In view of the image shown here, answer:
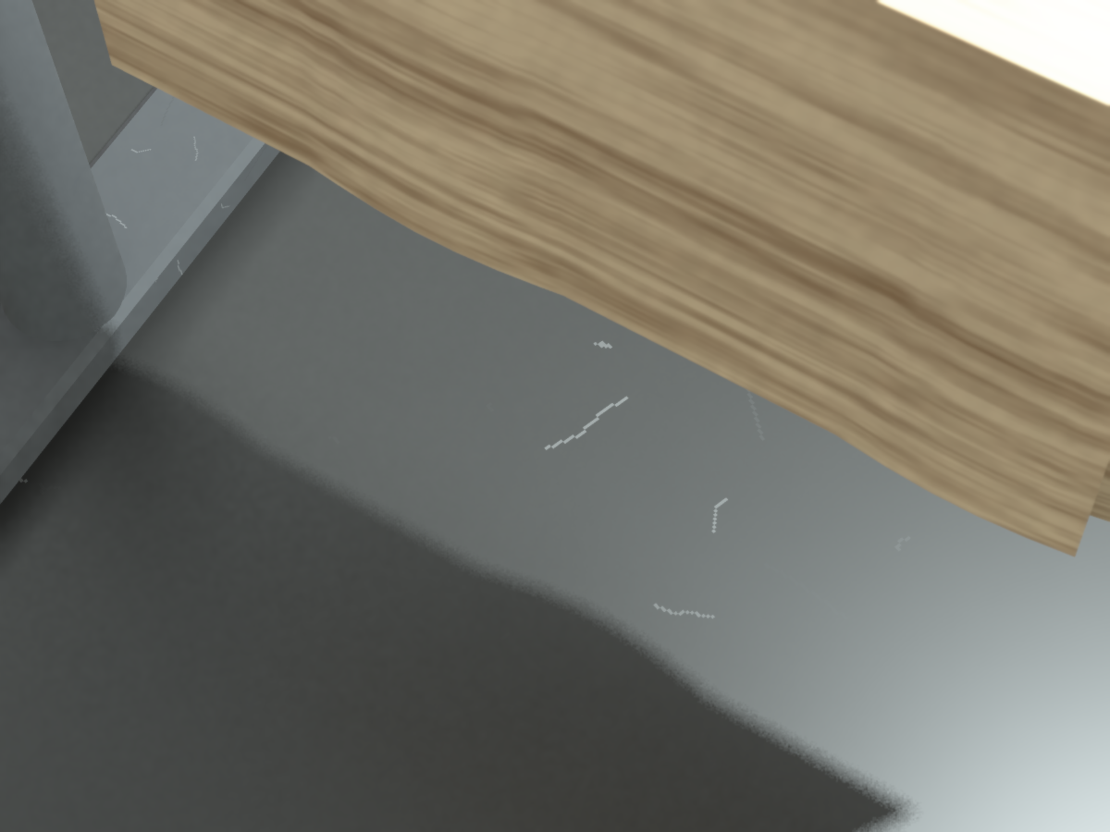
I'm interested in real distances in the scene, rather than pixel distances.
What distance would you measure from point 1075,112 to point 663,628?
246 mm

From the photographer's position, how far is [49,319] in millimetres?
517

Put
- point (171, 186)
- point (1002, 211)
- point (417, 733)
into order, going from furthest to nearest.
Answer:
point (171, 186), point (417, 733), point (1002, 211)

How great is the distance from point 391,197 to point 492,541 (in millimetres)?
157

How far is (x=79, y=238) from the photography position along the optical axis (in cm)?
49.9

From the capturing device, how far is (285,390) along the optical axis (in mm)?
531

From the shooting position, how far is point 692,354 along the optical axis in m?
0.36

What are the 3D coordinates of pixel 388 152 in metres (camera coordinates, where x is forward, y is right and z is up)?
(0.357, -0.024, 0.037)

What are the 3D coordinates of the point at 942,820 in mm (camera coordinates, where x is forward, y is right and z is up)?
(480, 74, -77)

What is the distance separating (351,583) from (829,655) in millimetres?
97

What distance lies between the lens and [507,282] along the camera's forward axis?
542 millimetres

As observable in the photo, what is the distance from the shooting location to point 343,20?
33.7 cm

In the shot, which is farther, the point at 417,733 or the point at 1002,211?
the point at 417,733

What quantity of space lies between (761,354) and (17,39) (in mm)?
170

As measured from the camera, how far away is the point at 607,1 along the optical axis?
30.1cm

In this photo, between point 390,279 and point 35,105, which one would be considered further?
point 390,279

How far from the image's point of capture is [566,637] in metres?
0.50

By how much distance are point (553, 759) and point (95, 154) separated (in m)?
0.18

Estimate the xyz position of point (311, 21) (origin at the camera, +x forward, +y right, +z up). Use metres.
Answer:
(0.343, -0.033, 0.054)

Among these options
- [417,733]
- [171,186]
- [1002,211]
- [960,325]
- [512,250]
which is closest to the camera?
[1002,211]

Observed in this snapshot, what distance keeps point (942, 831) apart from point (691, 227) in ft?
0.62

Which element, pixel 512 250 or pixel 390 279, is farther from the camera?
pixel 390 279

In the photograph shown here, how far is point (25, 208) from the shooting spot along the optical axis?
482mm
